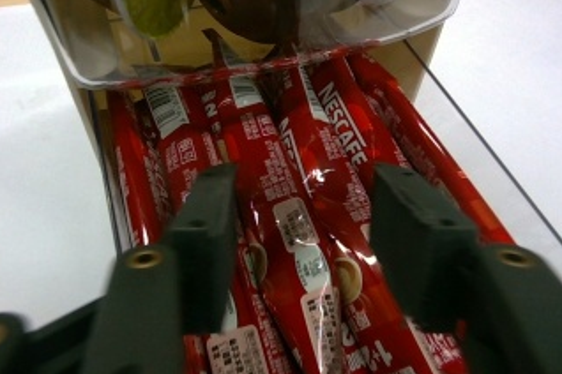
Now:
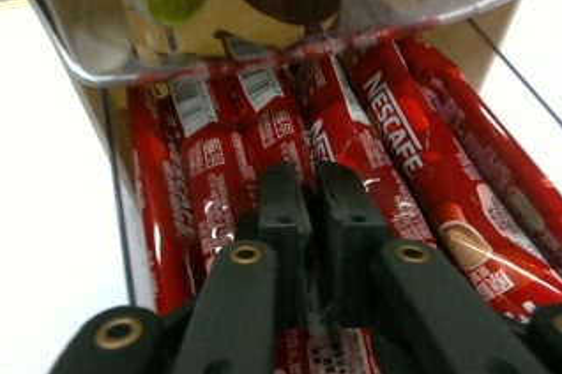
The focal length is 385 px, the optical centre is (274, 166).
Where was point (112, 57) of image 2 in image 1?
[104, 65]
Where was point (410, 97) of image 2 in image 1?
[357, 104]
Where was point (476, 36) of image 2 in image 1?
[410, 54]
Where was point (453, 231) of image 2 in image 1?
hidden
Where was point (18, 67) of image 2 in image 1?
out of view
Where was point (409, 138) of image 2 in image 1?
[356, 138]
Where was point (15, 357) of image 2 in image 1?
out of view
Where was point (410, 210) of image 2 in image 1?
[360, 195]
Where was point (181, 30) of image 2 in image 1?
[162, 43]
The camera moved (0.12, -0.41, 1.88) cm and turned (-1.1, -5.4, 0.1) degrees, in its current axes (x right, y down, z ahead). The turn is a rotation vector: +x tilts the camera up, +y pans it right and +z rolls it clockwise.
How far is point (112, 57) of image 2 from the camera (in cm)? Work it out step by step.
Same point in image 1: (104, 65)
Lens distortion: small
With the camera's turn undone = (104, 65) rotated by (1.1, 5.4, -0.1) degrees = (145, 61)
Disparity in x = 145 - 112 = 33 px
Pixels from centre = 145 - 274 = -129 px
Depth = (focal length * move right - pixels from centre * move ahead) / disparity = (385 * 0.12 - (-129) * 1.88) / 33 = (46.2 - (-242.52)) / 33 = 288.72 / 33 = 8.7 cm
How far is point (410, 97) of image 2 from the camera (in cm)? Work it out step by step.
Same point in image 1: (357, 104)
Lens distortion: small
With the camera's turn undone = (357, 104) rotated by (1.1, 5.4, -0.1) degrees = (396, 95)
Disparity in x = 396 - 410 = -14 px
Pixels from centre = 396 - 274 = 122 px
Depth = (focal length * move right - pixels from centre * move ahead) / disparity = (385 * 0.12 - 122 * 1.88) / (-14) = (46.2 - 229.36) / (-14) = -183.16 / (-14) = 13.1 cm
